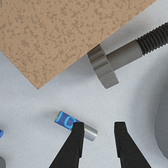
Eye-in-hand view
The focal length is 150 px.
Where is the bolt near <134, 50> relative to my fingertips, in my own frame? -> 1.1 inches to the right, 2.4 inches up and 0.8 inches forward.
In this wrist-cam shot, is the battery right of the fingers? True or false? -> False.
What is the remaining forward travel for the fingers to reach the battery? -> 1.2 inches.
